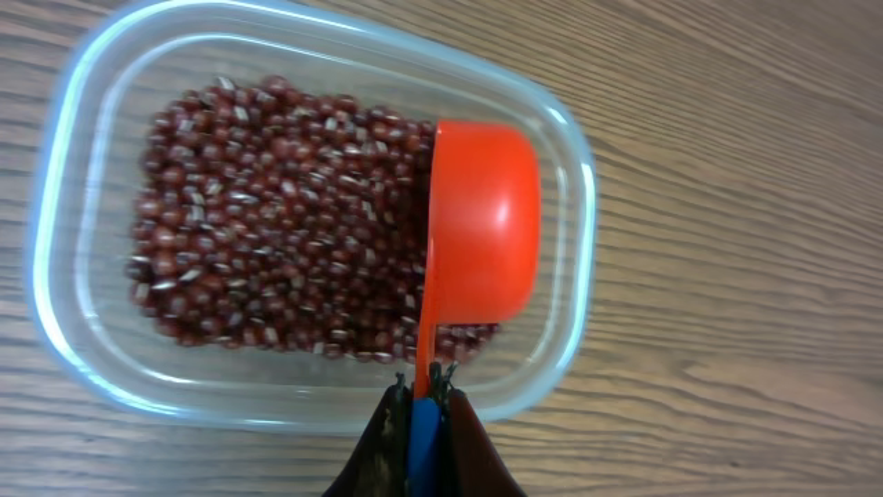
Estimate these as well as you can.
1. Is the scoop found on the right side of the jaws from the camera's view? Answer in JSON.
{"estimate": true}
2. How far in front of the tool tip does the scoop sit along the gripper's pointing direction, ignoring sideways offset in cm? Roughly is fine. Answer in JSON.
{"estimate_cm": 3}
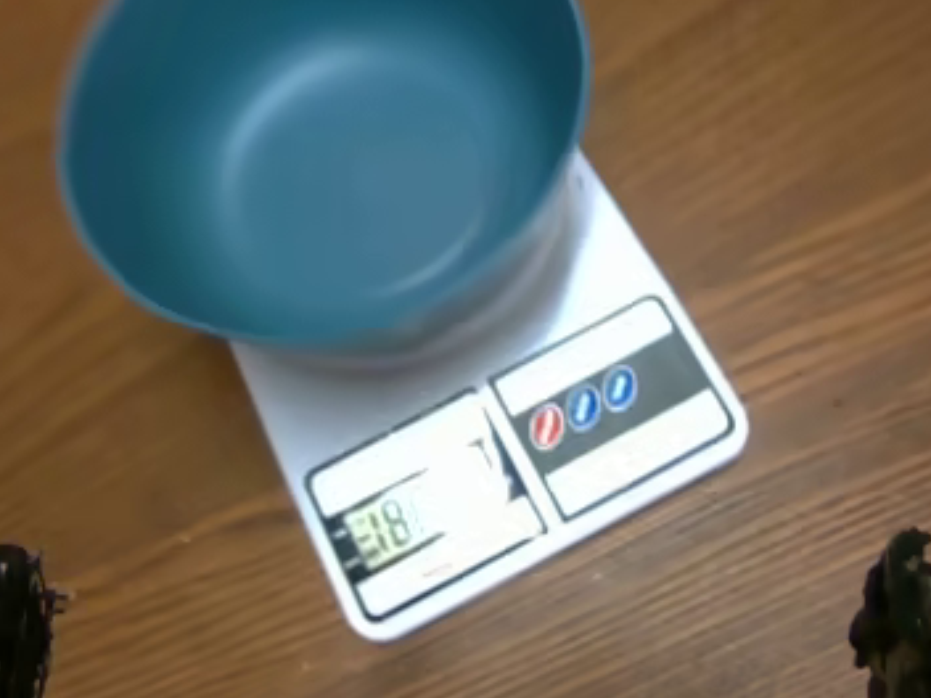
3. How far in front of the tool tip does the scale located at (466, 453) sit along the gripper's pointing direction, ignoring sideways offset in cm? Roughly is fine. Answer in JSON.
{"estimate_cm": 17}
